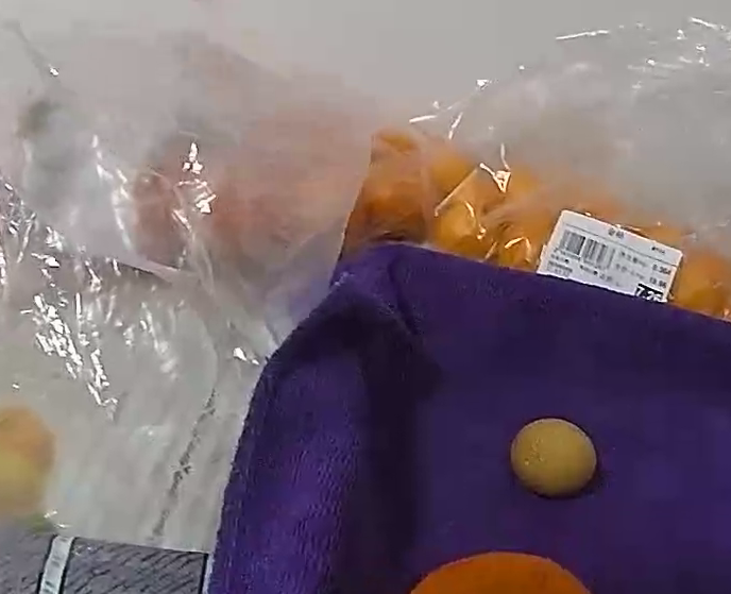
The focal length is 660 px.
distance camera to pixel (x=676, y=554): 0.17 meters
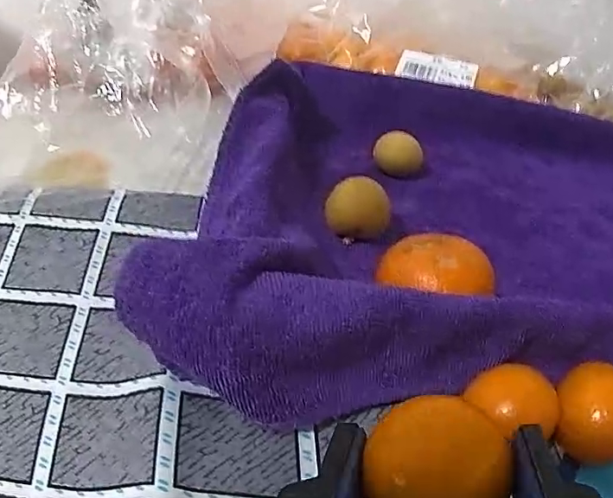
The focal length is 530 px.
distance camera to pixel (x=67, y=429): 0.15 meters
